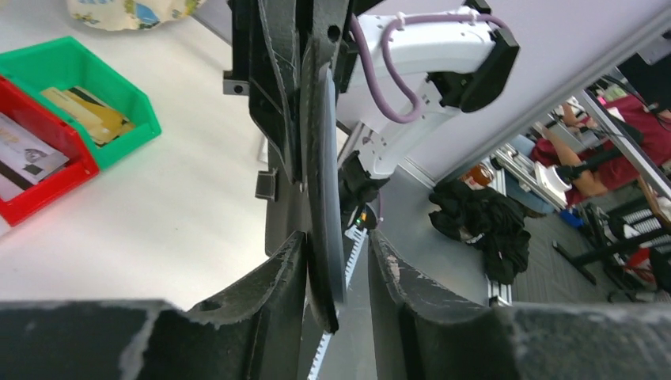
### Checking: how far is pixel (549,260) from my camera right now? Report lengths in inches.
119.4 in

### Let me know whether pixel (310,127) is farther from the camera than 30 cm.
no

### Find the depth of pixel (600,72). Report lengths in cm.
69.4 cm

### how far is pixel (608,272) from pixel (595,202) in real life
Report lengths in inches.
39.0 in

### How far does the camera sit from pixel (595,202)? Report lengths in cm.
421.7 cm

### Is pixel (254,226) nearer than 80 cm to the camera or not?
yes

